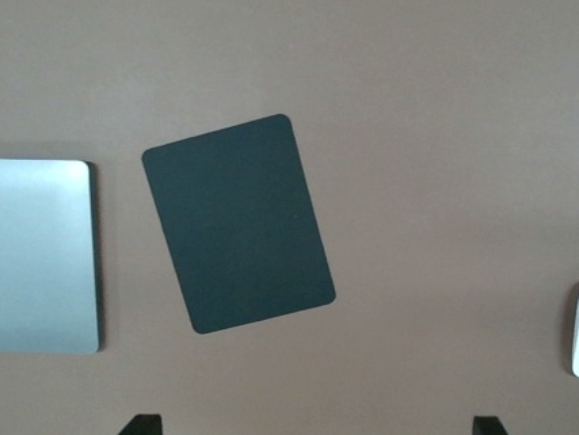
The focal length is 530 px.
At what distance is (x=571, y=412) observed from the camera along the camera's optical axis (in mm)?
548

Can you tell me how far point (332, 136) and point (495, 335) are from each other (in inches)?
11.01

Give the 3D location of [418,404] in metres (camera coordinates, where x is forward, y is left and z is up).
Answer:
(0.569, -0.145, -0.211)

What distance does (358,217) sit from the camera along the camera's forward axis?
21.92 inches

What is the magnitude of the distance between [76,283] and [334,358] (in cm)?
29.1

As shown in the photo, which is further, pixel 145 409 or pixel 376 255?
pixel 145 409

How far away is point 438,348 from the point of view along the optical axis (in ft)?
1.837

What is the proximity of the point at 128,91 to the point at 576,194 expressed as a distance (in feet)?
1.585

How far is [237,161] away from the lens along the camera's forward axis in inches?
22.28

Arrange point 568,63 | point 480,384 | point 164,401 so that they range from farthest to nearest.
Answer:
1. point 164,401
2. point 480,384
3. point 568,63

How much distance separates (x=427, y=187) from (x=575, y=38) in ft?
0.693

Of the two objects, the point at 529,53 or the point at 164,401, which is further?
the point at 164,401

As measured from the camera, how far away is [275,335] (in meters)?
0.581

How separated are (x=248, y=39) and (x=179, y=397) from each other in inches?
15.67

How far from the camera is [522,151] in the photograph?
528mm

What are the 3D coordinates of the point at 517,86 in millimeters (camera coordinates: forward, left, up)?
(523, -234, 135)

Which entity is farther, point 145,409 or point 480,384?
point 145,409

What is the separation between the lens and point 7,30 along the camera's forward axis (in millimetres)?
585

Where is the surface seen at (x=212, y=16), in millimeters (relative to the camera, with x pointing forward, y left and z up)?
(556, 77, 203)

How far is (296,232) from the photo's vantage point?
0.565 meters

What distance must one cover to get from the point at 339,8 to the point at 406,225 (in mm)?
231

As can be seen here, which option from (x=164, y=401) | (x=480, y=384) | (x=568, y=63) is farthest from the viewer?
(x=164, y=401)

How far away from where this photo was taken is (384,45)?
53.7 centimetres
